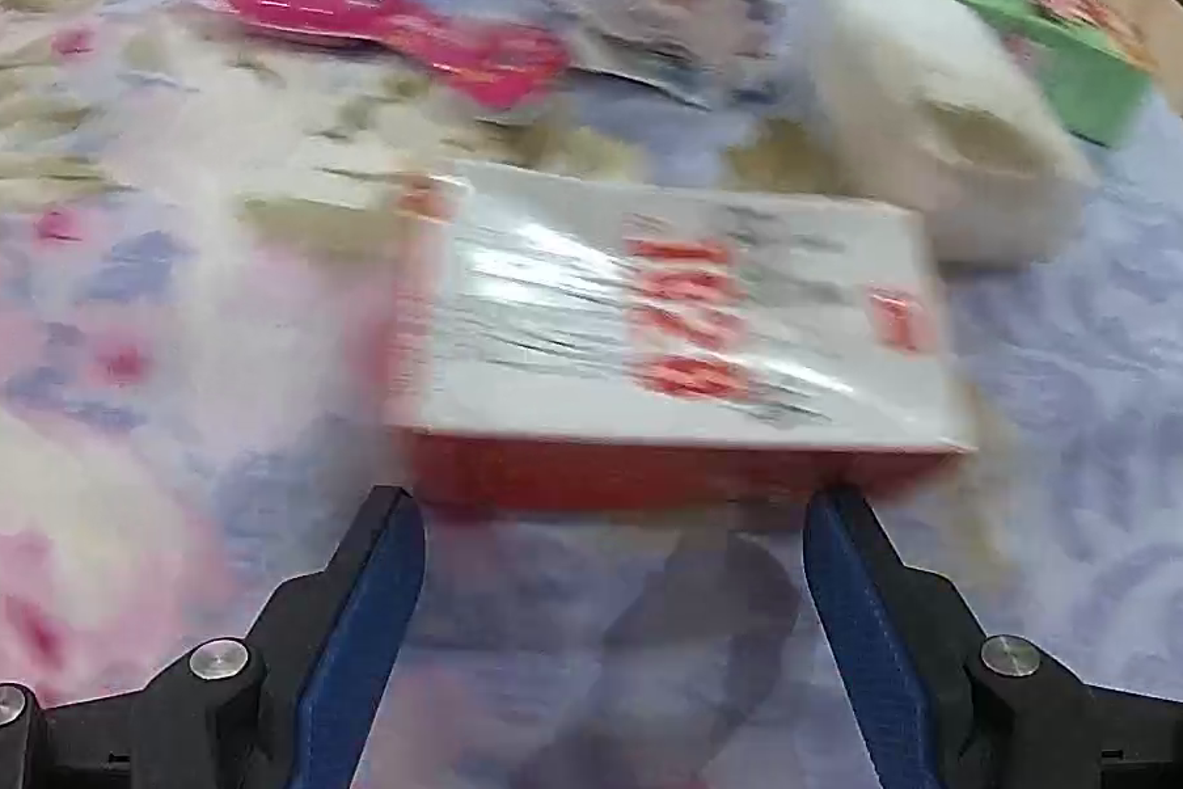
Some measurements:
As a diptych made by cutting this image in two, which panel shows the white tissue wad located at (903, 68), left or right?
Right
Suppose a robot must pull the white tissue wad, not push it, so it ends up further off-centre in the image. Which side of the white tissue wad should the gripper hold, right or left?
Right
